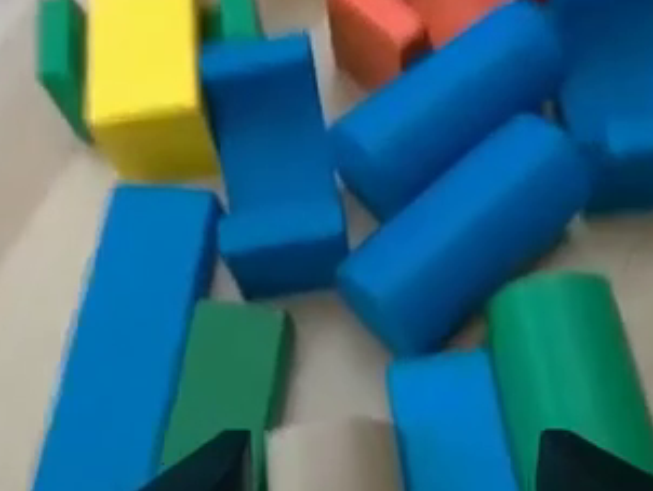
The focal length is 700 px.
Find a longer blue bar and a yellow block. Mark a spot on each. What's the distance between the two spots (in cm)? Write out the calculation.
Longer blue bar: pixel (156, 256), depth ≈ 17.9 cm
Yellow block: pixel (145, 111), depth ≈ 17.6 cm
Difference across the image ≈ 3.6 cm
Depth difference = 17.9 − 17.6 = 0.3 cm
Straight-line distance = √(difference across the image² + depth difference²) = √(3.6² + 0.3²) = 3.6 cm
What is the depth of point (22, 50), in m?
0.23
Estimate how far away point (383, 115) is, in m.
0.17
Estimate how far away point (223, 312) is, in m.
0.17
